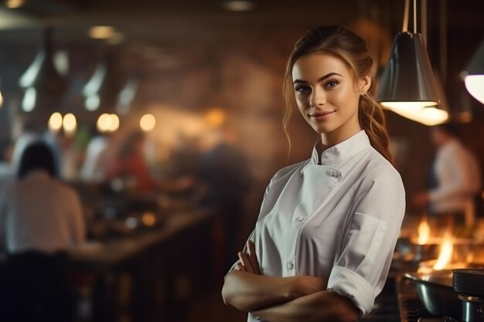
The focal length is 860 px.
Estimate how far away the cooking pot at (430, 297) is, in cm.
248.2
